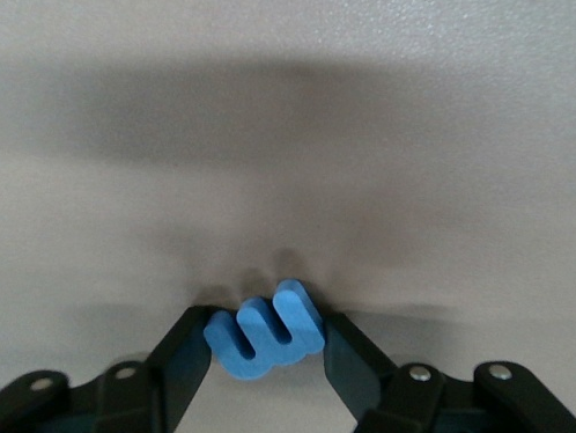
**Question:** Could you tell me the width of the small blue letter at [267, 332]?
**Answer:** 2.4 cm

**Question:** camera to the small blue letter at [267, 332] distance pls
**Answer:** 14.1 cm

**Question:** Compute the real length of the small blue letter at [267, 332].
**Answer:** 3.6 cm

